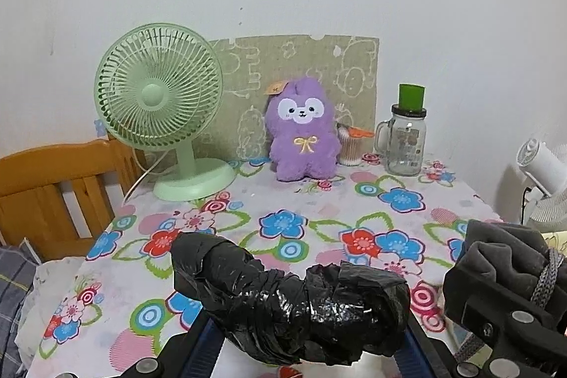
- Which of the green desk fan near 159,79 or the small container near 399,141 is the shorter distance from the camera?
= green desk fan
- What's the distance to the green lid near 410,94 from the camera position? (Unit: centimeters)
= 52.6
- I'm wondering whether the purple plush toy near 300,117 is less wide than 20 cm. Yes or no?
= yes
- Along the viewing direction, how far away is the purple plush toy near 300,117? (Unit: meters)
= 0.562
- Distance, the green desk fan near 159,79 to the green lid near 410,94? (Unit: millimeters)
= 445
